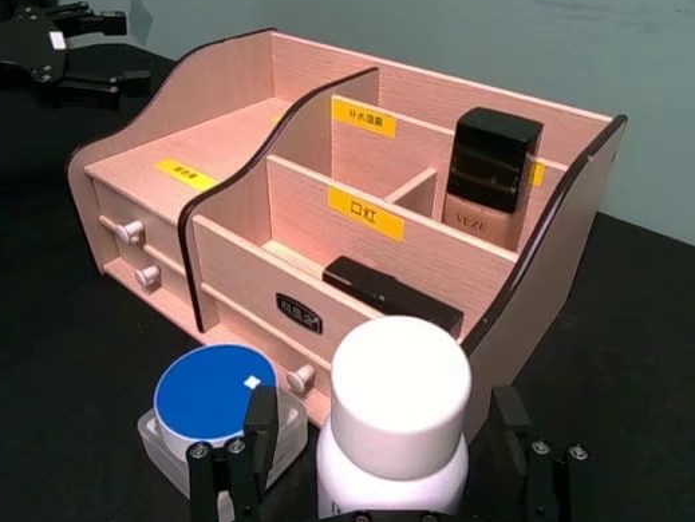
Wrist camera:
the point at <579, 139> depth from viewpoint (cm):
29.7
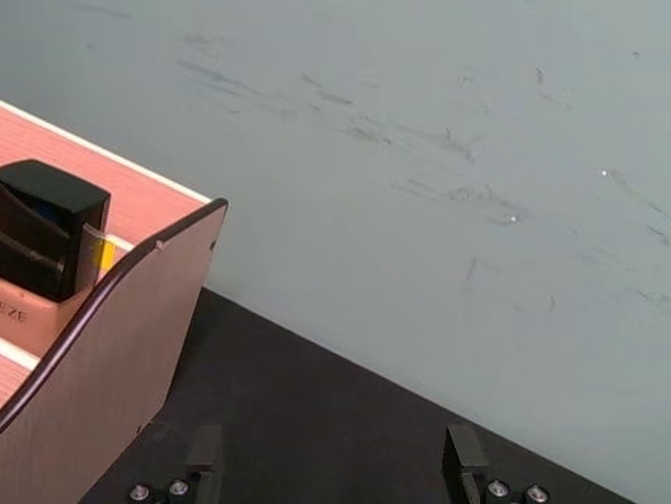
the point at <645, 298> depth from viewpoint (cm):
38.7
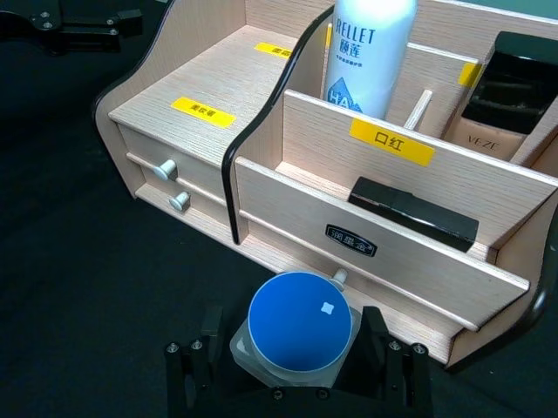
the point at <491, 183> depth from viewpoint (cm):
18.5
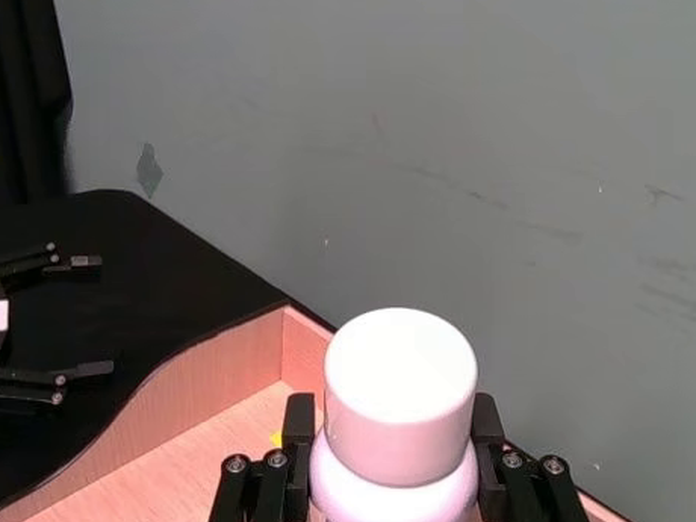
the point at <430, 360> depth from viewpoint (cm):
13.4
